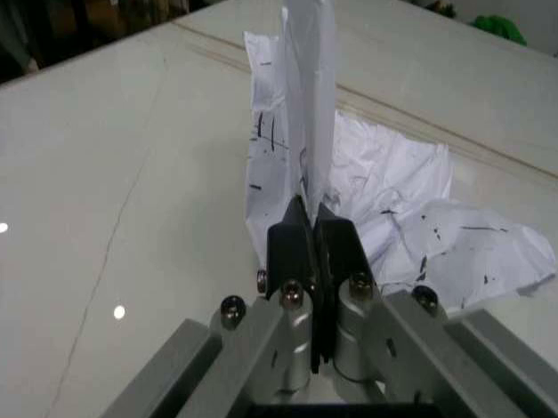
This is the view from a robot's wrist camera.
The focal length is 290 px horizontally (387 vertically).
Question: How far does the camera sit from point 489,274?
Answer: The distance between the lens and point 489,274 is 15.1 centimetres.

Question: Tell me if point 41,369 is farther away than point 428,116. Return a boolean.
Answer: false

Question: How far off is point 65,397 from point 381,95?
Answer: The 3D distance between point 381,95 and point 65,397 comes to 30.3 centimetres.

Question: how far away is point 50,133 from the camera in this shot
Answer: Point 50,133 lies at roughly 18.9 centimetres from the camera.

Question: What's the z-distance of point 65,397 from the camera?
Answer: The estimated depth of point 65,397 from the camera is 10.5 centimetres.

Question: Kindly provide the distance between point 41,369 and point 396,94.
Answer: The vector from point 41,369 to point 396,94 has a length of 32.2 centimetres.

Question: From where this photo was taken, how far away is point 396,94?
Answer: Point 396,94 appears at a camera distance of 30.5 centimetres.

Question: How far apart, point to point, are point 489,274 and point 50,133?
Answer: The distance separating point 489,274 and point 50,133 is roughly 27.3 centimetres.

